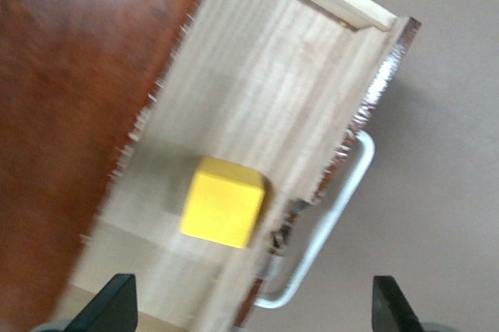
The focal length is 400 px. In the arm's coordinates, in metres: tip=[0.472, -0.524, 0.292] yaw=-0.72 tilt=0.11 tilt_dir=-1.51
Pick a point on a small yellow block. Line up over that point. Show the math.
Small yellow block: at (227, 191)
Where the gripper would land: (251, 203)
Gap right in the picture ≈ -0.018 m
Gap up in the picture ≈ 0.010 m
Picture right, in the arm's axes = (cos(yaw), sin(yaw)) = (cos(-0.72), sin(-0.72)) = (0.752, -0.659)
Picture up, in the arm's axes = (-sin(yaw), cos(yaw)) = (0.659, 0.752)
Move = gap right × picture right + gap up × picture up = -0.018 × (0.752, -0.659) + 0.010 × (0.659, 0.752) = (-0.007, 0.019) m
Target = tip + move = (0.472, -0.524) + (-0.007, 0.019) = (0.465, -0.505) m
Distance to move = √((-0.007)² + 0.019²) = 0.02025 m
Lined up already (within 0.02 m)? 0.02025 ≥ 0.02, so no
